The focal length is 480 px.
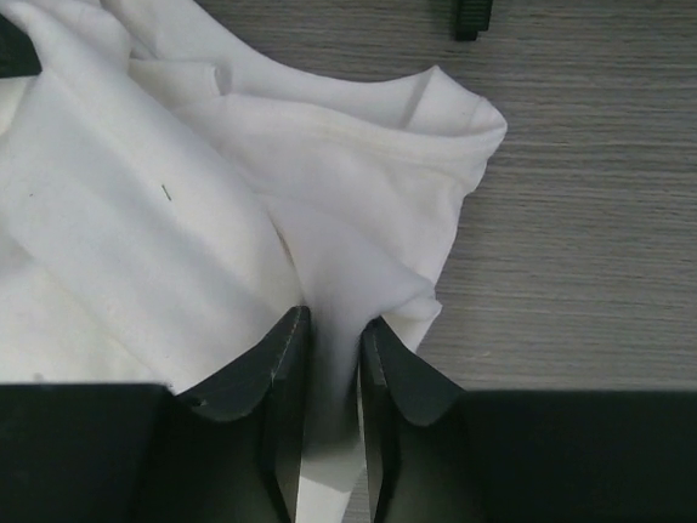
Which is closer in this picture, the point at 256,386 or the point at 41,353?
the point at 256,386

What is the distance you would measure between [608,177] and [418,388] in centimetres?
16.7

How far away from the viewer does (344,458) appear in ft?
0.45

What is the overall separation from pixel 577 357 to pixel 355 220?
11.6cm

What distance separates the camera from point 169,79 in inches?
7.46

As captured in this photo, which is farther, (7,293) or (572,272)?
(572,272)

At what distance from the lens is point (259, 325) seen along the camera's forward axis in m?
0.15

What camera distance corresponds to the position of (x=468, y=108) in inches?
7.59

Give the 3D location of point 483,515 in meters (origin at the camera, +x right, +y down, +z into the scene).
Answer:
(0.009, 0.017, 0.033)

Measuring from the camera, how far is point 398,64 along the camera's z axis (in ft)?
0.68

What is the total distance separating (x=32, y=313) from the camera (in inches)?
6.83

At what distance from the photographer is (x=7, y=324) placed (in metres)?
0.17

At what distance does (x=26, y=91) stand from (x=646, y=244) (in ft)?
0.82

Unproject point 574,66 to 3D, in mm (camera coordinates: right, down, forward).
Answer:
(97, -83, 203)

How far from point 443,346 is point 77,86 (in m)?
0.17

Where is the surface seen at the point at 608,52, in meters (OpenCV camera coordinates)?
(0.111, -0.089, 0.202)

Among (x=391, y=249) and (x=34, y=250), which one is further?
(x=391, y=249)

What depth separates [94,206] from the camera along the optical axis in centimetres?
15.9

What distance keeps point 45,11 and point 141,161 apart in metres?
0.08

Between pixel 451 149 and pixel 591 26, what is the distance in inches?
3.44

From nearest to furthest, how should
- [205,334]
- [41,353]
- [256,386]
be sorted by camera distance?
[256,386] < [205,334] < [41,353]

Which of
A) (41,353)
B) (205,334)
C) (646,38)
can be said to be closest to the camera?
(205,334)

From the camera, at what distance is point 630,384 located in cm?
21.1
